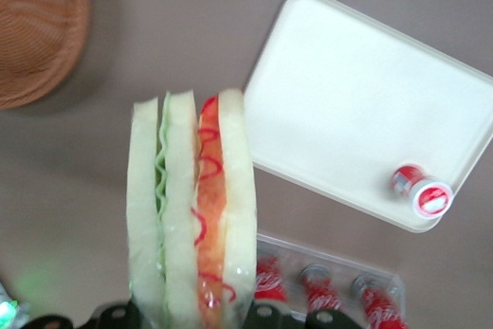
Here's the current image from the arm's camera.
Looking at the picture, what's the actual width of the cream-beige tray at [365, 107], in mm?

269 mm

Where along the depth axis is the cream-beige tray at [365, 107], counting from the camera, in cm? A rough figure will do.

55 cm

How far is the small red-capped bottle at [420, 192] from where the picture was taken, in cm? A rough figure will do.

51 cm

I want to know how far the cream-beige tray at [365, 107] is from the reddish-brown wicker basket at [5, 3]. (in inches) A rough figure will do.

21 in

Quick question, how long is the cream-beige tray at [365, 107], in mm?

378 mm

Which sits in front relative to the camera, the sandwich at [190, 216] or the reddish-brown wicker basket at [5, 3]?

the sandwich

